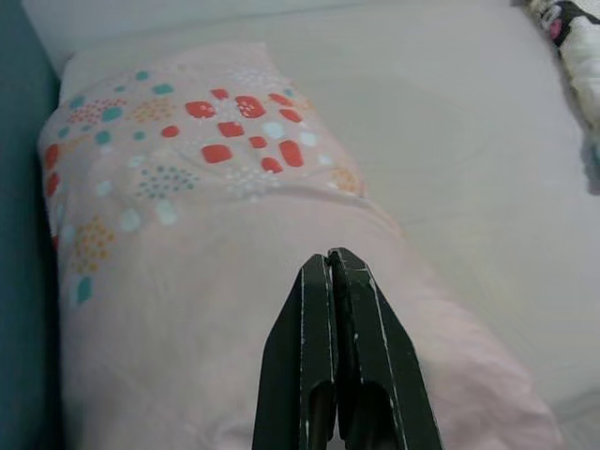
Question: What is the Euclidean distance between the surface at (232,283) and the surface at (110,293) in inches? No need to be exact. Use a full sentence.
Answer: A straight line from the surface at (232,283) to the surface at (110,293) would be 4 inches long.

Question: I want to know how far the surface at (117,356) is from the camera. Measure in inches. No need to be exact. Tell me briefly.
Answer: The camera depth at the surface at (117,356) is 12 inches.

Question: What's the camera depth reading for the surface at (232,283) in inches? No need to be exact. Tell me briefly.
Answer: The surface at (232,283) is at a depth of 13 inches.

